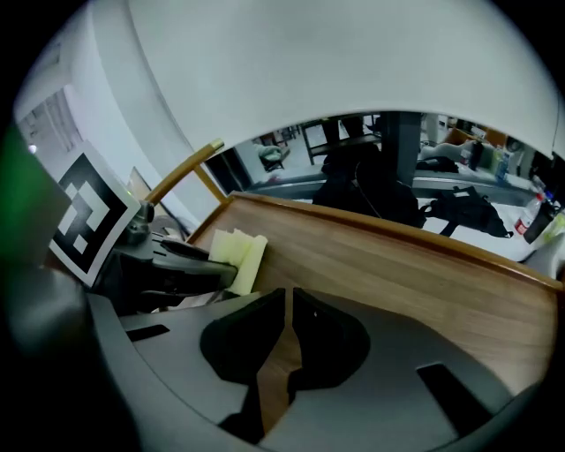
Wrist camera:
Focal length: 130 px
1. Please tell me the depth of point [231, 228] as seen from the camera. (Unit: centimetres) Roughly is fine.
24 centimetres.
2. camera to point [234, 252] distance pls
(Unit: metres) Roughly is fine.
Its depth is about 0.15 metres.
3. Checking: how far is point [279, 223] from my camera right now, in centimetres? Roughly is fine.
About 20 centimetres.
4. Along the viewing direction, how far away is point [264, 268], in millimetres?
That's 157 millimetres.
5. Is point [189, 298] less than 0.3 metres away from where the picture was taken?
yes
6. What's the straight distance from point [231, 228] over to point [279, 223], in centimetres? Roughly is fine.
Looks like 10 centimetres.
